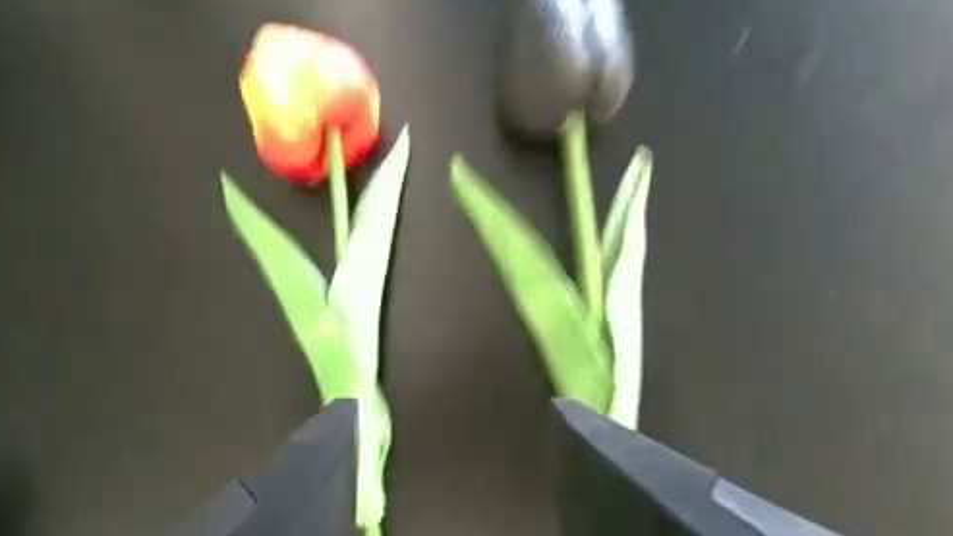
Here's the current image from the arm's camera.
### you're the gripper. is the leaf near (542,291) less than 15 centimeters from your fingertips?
yes

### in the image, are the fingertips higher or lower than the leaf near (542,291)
lower

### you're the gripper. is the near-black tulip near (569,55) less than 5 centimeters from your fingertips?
no

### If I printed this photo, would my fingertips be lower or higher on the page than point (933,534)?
higher

